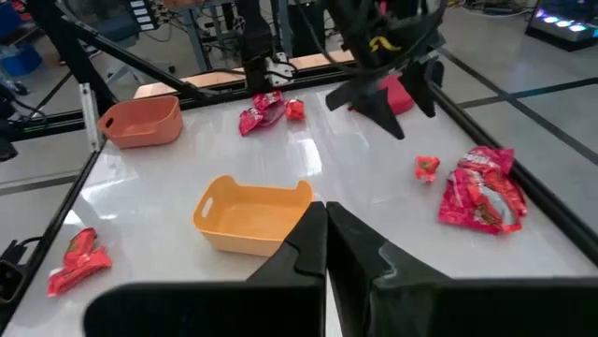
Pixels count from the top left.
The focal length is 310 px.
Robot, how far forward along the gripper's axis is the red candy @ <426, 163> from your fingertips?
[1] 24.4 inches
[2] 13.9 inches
2
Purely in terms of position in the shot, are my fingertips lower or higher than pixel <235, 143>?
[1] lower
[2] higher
1
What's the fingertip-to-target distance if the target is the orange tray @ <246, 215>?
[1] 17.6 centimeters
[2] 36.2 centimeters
2
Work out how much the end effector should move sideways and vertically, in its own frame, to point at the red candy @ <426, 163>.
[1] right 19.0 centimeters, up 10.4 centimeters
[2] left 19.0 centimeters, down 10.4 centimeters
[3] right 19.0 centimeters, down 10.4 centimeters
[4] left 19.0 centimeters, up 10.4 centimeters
3
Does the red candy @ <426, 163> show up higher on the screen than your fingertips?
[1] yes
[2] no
1
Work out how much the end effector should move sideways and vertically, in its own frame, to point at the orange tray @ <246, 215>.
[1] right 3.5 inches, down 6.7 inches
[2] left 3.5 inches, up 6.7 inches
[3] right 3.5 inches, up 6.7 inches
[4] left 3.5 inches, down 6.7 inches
4
